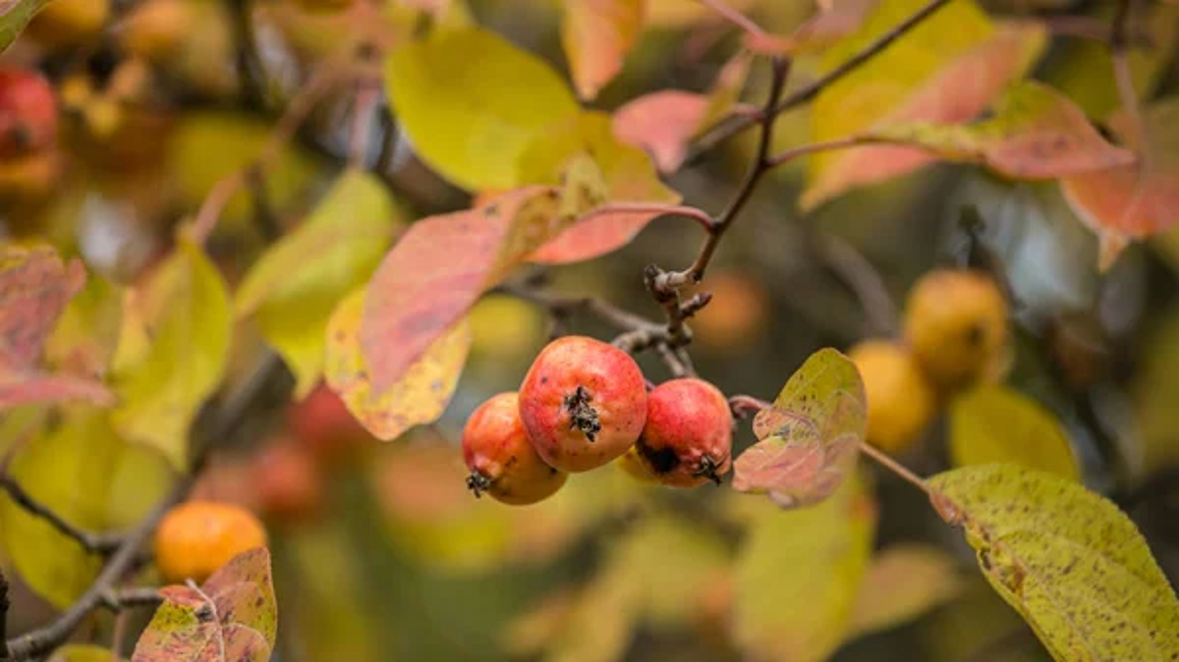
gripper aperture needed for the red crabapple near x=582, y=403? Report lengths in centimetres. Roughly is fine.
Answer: 2 cm
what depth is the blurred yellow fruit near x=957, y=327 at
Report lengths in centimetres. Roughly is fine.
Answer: 43 cm
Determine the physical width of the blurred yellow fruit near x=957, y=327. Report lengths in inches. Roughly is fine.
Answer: 1 in
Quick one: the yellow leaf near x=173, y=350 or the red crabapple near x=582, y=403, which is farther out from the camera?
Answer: The yellow leaf
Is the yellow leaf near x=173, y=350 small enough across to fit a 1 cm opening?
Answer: No
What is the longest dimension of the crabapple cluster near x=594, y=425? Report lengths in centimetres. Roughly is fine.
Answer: 4 cm
